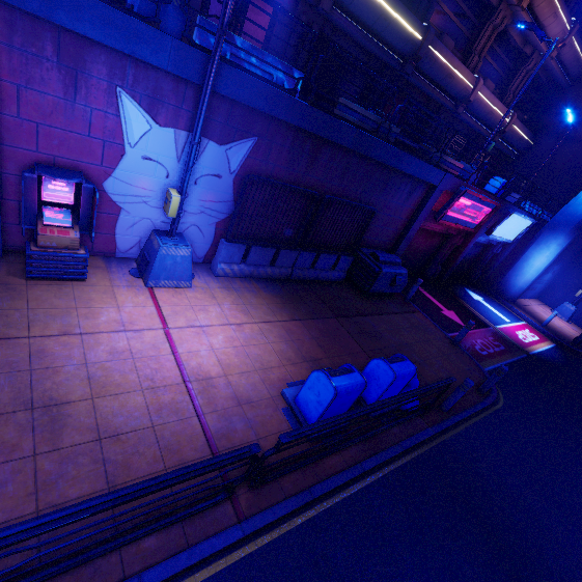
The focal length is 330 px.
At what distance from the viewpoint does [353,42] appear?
1387cm

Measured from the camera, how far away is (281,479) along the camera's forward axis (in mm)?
5091

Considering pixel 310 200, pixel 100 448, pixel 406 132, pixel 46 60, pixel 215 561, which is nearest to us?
pixel 215 561

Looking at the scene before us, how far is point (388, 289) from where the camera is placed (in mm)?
12297

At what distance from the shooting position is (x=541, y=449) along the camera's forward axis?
8.87m

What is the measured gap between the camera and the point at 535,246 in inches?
741

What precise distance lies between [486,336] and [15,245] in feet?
52.7

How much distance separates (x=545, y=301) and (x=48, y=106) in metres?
29.0

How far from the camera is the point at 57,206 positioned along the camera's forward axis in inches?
259

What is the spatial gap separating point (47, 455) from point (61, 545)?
144 centimetres

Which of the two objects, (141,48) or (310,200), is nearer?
(141,48)

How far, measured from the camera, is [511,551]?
5867mm

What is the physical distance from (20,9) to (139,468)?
22.1 ft

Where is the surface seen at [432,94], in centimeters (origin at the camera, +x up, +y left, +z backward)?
(973, -704, -1669)

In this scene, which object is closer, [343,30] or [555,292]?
[343,30]

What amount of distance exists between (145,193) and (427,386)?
7.25 m

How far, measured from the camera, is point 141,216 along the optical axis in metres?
7.75

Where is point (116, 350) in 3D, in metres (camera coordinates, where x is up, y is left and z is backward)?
(-1.05, 3.06, -5.88)

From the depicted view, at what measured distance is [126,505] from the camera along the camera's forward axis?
4053 mm

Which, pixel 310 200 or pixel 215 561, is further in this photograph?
pixel 310 200

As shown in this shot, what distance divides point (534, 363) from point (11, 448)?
1704cm

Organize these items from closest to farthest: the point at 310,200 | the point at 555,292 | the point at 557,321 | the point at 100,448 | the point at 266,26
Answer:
the point at 100,448 < the point at 310,200 < the point at 266,26 < the point at 557,321 < the point at 555,292

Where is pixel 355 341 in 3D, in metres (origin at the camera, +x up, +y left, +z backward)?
(-1.43, -1.81, -9.22)
